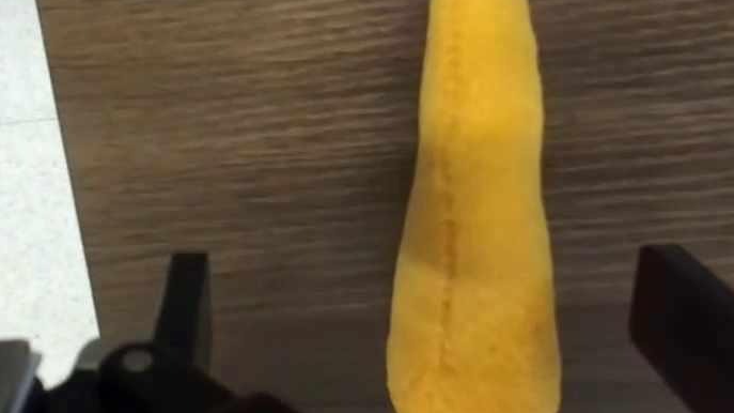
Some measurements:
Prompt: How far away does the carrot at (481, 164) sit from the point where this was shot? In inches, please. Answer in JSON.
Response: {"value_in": 6.1}

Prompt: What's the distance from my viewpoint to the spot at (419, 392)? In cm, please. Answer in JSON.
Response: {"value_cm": 16.5}

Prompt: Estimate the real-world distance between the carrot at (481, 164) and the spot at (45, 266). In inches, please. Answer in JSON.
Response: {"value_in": 37.1}

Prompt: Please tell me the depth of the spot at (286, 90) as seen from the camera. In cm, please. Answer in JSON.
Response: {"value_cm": 19.3}

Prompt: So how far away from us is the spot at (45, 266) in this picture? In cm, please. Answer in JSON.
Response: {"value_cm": 98.4}

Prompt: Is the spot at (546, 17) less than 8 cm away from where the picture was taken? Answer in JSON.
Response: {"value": false}

